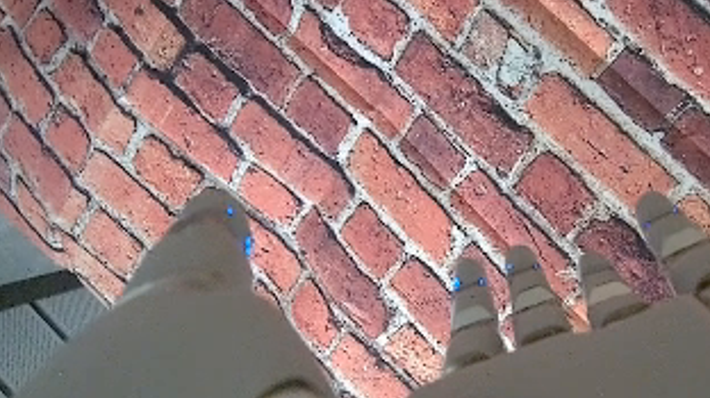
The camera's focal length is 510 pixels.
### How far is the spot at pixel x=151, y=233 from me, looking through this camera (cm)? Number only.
82.8

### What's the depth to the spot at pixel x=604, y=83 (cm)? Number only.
52.5

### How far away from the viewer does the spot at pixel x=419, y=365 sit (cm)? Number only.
66.0

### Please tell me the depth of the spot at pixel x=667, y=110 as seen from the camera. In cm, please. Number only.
49.8

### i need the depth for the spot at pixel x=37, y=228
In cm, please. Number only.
92.8

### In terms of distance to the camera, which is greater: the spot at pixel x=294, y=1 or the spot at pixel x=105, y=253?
spot at pixel x=105, y=253

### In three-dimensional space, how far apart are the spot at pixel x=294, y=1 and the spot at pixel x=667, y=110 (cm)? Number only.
47.7

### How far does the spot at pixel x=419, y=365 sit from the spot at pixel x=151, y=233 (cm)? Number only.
43.4

